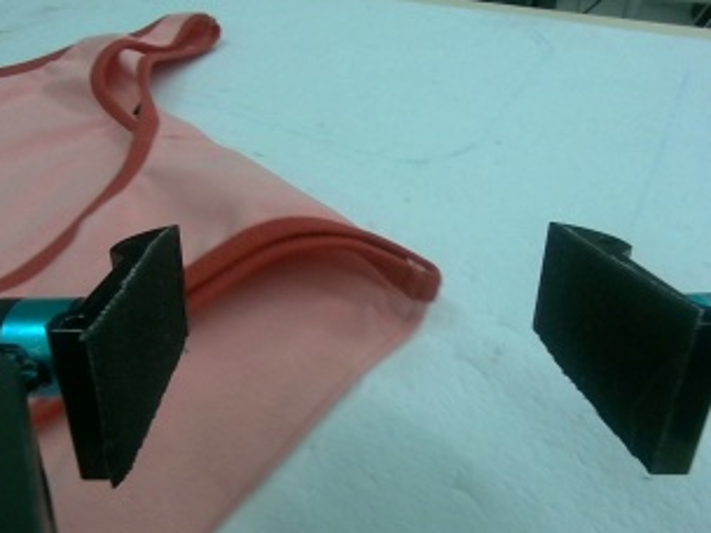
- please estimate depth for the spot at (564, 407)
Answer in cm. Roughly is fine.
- 14 cm, roughly.
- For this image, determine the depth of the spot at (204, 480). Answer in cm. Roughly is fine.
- 12 cm, roughly.
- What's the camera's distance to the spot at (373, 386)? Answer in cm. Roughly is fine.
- 15 cm.
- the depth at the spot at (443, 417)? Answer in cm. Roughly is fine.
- Depth: 14 cm.
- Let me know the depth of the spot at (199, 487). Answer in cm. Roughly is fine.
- It's about 12 cm away.
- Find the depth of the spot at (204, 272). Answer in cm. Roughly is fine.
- Roughly 15 cm from the viewpoint.
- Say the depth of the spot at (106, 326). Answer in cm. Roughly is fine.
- Approximately 7 cm.
